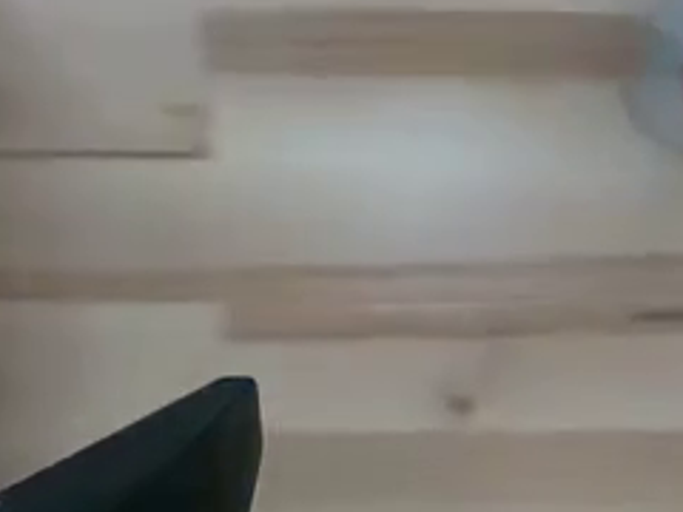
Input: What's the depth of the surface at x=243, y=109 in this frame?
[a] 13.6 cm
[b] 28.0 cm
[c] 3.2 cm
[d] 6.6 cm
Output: b
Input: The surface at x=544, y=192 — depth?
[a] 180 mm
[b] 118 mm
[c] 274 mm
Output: c
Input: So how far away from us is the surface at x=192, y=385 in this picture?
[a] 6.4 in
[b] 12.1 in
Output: b
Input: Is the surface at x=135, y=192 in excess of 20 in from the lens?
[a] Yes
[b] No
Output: b
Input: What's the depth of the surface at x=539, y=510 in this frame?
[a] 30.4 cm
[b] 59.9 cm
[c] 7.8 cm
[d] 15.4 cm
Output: a
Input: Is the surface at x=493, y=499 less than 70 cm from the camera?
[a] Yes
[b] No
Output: a
